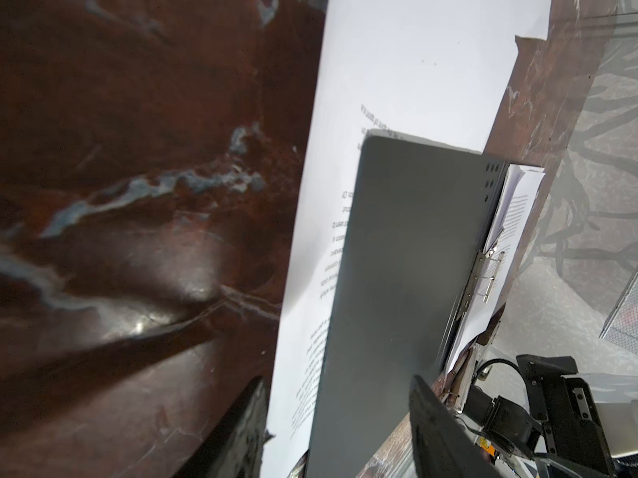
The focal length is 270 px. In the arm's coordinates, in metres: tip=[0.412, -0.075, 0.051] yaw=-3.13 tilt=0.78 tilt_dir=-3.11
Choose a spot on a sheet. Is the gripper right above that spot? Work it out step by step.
Sheet: pixel (417, 62)
Going straight down, the gripper lands at: (272, 331)
Error right in the picture ≈ 0.088 m
Error up in the picture ≈ 0.101 m
Picture right, in the arm's axes = (cos(yaw), sin(yaw)) = (cos(-3.13), sin(-3.13)) = (-1.000, -0.012)
Picture up, in the arm's axes = (-sin(yaw), cos(yaw)) = (0.012, -1.000)
Move = error right × picture right + error up × picture up = 0.088 × (-1.000, -0.012) + 0.101 × (0.012, -1.000) = (-0.087, -0.102) m
Goal = tip + move = (0.412, -0.075) + (-0.087, -0.102) = (0.325, -0.177) m
Distance to move = √((-0.087)² + (-0.102)²) = 0.134 m
Lined up (within 0.02 m)? 0.134 ≥ 0.02, so no
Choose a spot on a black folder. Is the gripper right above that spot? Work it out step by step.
Black folder: pixel (428, 191)
Going straight down, the gripper lands at: (272, 331)
Error right in the picture ≈ 0.121 m
Error up in the picture ≈ 0.035 m
Picture right, in the arm's axes = (cos(yaw), sin(yaw)) = (cos(-3.13), sin(-3.13)) = (-1.000, -0.012)
Picture up, in the arm's axes = (-sin(yaw), cos(yaw)) = (0.012, -1.000)
Move = error right × picture right + error up × picture up = 0.121 × (-1.000, -0.012) + 0.035 × (0.012, -1.000) = (-0.121, -0.036) m
Goal = tip + move = (0.412, -0.075) + (-0.121, -0.036) = (0.291, -0.111) m
Distance to move = √((-0.121)² + (-0.036)²) = 0.126 m
Lined up (within 0.02 m)? 0.126 ≥ 0.02, so no
